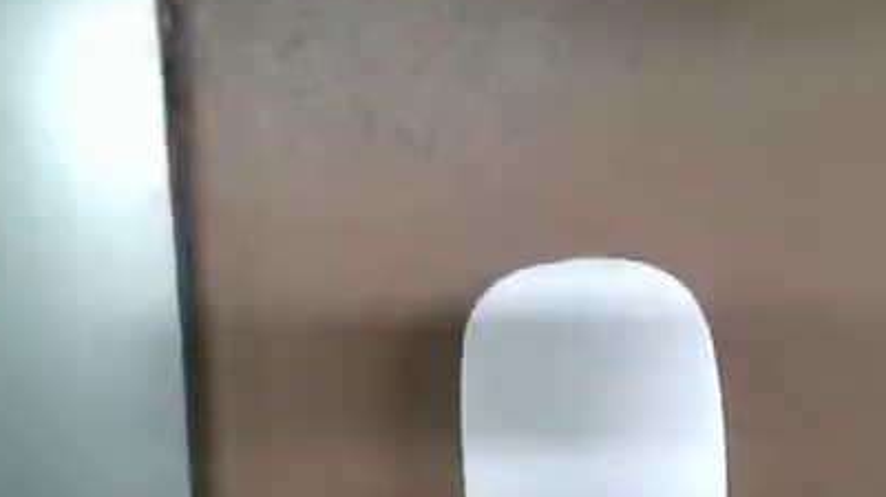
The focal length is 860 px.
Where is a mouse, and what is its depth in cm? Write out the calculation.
Position in the image: (593, 482)
Edge pixels: (464, 496), (726, 483)
Size in pixels = sqrt((726 - 464)^2 + (496 - 483)^2) = 262 px
True size: about 6.0 cm
Distance = focal length * true size / size in pixels = 860 * 6.0 / 262 = 19.7 cm
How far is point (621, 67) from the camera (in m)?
0.195
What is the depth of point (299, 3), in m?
0.192
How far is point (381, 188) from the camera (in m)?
0.198
